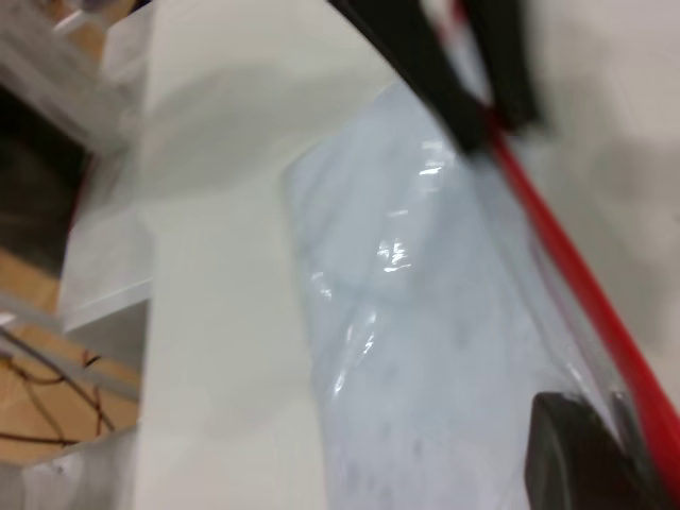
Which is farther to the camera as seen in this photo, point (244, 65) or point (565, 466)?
point (244, 65)

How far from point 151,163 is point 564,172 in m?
0.32

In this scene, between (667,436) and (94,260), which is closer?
(667,436)

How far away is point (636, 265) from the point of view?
0.28 meters

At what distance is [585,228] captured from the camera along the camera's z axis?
302mm

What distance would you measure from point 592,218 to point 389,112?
0.14 m

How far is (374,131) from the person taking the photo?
0.40m

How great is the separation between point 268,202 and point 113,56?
3.725 feet

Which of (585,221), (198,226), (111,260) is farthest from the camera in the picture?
(111,260)

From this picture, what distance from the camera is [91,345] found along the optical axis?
114.0 centimetres

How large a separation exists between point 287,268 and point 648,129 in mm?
205

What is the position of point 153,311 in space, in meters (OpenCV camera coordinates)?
(-0.121, 0.034, 0.434)

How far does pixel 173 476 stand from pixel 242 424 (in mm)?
51

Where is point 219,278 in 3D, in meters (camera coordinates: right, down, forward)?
(-0.074, 0.012, 0.415)

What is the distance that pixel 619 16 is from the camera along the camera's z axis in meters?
0.35

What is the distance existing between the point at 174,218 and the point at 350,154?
0.477 ft

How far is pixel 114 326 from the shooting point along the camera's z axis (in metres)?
1.09

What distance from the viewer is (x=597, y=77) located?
1.104 ft

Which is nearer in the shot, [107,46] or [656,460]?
[656,460]

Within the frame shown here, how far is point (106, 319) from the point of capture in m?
1.06

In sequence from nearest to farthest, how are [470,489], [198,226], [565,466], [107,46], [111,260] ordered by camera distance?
[565,466], [470,489], [198,226], [111,260], [107,46]

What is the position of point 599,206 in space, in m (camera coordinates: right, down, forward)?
(0.124, -0.025, 0.304)

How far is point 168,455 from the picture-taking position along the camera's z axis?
1.222 feet
